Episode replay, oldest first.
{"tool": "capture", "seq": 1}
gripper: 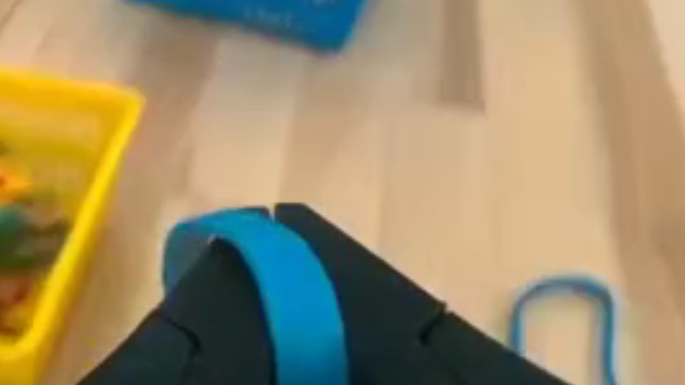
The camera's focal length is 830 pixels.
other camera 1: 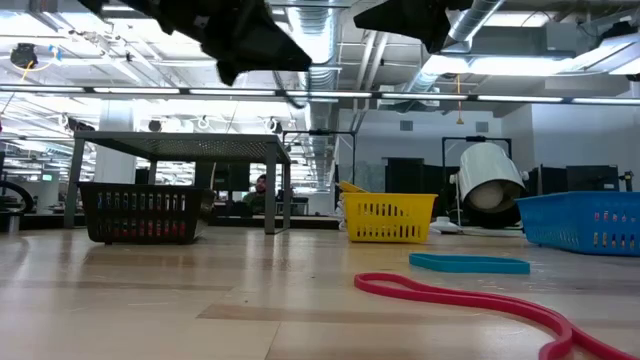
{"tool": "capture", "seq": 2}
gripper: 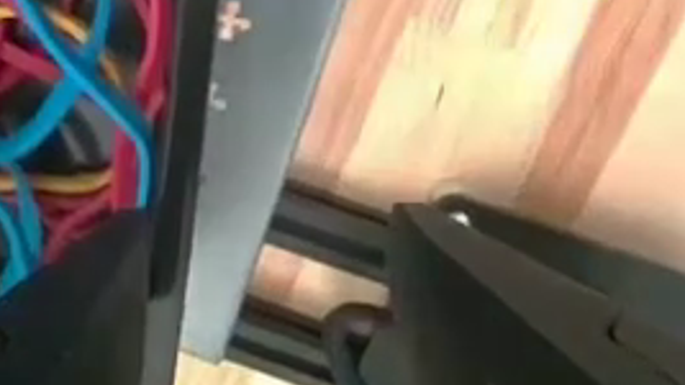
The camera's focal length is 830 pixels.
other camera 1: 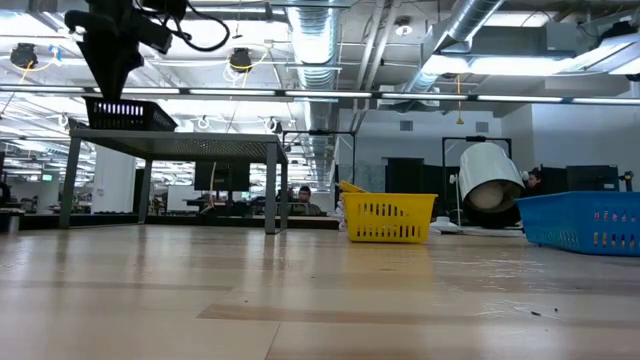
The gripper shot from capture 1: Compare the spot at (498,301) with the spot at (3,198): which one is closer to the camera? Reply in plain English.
The spot at (3,198), I think.
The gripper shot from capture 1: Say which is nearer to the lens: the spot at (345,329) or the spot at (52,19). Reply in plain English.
Going with the spot at (345,329).
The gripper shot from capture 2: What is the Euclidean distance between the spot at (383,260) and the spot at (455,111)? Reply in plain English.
6.2 centimetres
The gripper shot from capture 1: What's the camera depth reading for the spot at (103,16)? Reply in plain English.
41.9 centimetres or so.
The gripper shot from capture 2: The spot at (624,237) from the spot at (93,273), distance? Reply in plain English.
roughly 28.5 centimetres
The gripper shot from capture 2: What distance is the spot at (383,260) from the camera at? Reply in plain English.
32.7 centimetres or so.
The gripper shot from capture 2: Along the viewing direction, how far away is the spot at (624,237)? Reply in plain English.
Close to 33.6 centimetres.
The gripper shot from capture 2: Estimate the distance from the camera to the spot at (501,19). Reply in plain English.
Depth: 30.2 centimetres.
